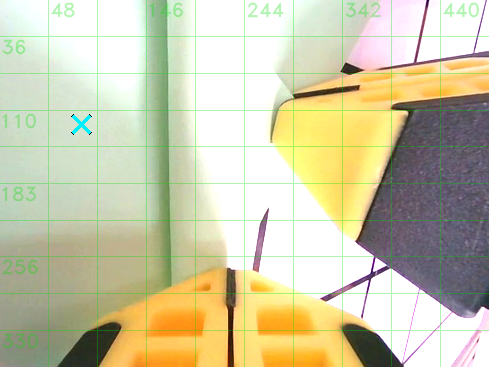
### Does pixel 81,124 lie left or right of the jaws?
left

